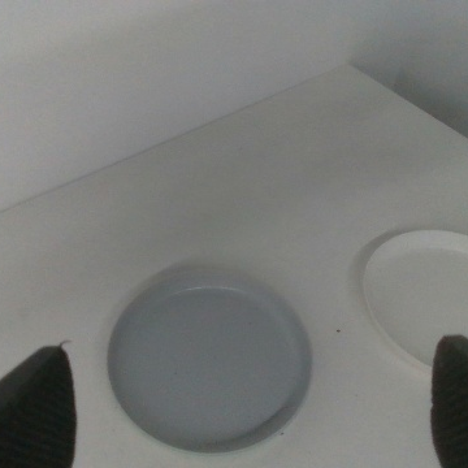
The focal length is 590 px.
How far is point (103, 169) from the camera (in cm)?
72.8
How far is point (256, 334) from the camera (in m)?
0.57
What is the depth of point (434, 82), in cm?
100.4
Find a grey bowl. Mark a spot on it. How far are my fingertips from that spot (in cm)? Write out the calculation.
Where the fingertips would meet: pixel (257, 378), depth ≈ 11.9 cm
Grey bowl: pixel (206, 364), depth ≈ 55.0 cm
Ahead = object depth − fingertip depth = 55.0 − 11.9 = 43.1 cm
Right of the fingertips ≈ -3.5 cm
Down from the fingertips ≈ 9.1 cm
Straight-line distance = √(ahead² + right² + down²) = √(43.1² + (-3.5)² + 9.1²) = 44.2 cm
